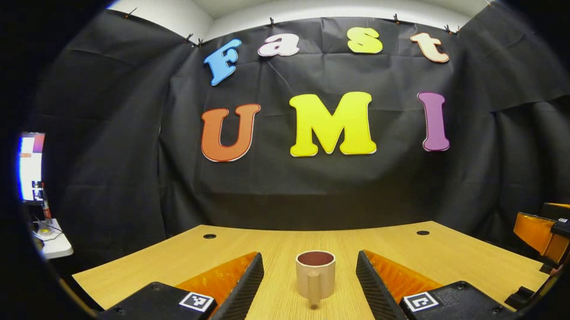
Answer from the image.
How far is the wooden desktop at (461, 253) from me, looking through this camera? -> 27.7 centimetres
